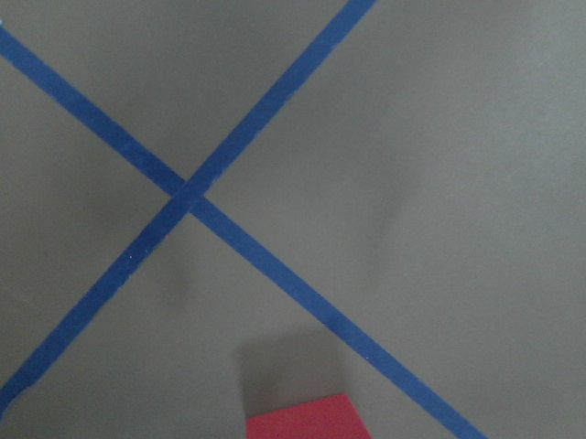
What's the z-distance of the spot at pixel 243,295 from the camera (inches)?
8.1 in.
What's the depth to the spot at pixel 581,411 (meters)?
0.226 m.
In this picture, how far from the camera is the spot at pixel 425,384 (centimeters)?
21.7 cm.
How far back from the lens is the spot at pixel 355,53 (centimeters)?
20.8 cm.
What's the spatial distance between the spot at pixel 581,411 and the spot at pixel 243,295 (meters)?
0.191 m.
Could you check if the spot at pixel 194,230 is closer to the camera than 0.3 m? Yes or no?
Yes.
